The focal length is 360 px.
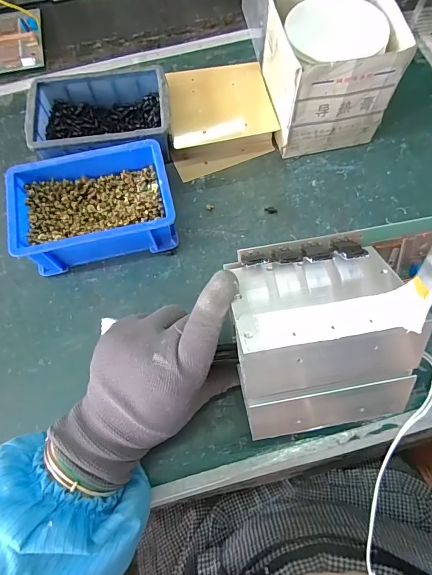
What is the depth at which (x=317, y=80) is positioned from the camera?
0.319 meters

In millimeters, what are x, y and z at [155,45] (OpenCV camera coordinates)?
(-80, -321, 481)

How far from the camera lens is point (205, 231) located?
376mm

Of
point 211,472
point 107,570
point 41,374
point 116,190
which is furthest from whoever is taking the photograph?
point 116,190

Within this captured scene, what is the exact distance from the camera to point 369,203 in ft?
1.256

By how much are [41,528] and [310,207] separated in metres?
0.350

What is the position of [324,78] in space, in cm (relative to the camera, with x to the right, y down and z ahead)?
(9.5, -18.4, 31.8)

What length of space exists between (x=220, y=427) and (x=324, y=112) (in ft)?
1.019

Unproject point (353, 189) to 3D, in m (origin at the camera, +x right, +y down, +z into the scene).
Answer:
(0.148, -0.105, 0.390)

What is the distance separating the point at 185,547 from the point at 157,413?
0.950ft

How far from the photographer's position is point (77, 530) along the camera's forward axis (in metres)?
0.228

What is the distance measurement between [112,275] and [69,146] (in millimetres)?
138

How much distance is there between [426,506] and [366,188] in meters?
0.378

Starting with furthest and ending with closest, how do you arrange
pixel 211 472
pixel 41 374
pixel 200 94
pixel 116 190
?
pixel 200 94 → pixel 116 190 → pixel 41 374 → pixel 211 472

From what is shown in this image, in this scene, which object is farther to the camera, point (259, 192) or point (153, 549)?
point (153, 549)

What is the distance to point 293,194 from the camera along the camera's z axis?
1.276 feet

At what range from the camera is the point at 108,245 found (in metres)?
0.357

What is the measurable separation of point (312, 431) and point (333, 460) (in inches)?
1.15

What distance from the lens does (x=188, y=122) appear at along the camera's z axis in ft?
1.288

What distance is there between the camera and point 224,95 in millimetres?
403

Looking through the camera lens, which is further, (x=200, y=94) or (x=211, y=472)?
(x=200, y=94)

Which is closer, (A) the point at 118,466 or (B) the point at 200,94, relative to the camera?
(A) the point at 118,466

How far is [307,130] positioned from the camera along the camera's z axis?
1.227 ft
